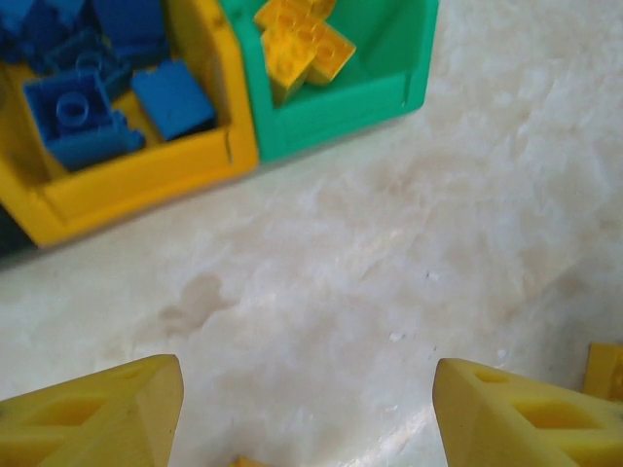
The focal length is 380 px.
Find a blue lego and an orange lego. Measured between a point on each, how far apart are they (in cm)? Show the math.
Blue lego: pixel (171, 97), depth ≈ 21.1 cm
Orange lego: pixel (334, 49), depth ≈ 25.1 cm
Gap in the image plane ≈ 10.4 cm
Depth gap = 25.1 - 21.1 = 4.0 cm
Total distance = √(gap in the image plane² + depth gap²) = √(10.4² + 4.0²) = 11.1 cm
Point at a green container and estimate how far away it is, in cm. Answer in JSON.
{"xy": [380, 87], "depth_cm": 23.5}
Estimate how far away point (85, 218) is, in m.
0.19
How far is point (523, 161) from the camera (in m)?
0.31
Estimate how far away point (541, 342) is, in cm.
27.8
